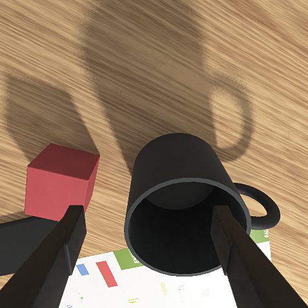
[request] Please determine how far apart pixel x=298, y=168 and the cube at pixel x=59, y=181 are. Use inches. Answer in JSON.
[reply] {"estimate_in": 9.0}
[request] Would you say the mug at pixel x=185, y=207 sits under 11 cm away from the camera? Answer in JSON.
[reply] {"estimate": false}
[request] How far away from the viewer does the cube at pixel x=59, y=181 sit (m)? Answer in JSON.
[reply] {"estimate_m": 0.194}
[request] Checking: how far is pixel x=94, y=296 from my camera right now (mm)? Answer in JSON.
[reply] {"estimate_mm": 325}
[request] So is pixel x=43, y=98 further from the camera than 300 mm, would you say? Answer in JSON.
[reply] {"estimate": false}
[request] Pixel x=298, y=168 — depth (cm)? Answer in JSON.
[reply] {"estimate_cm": 24.6}
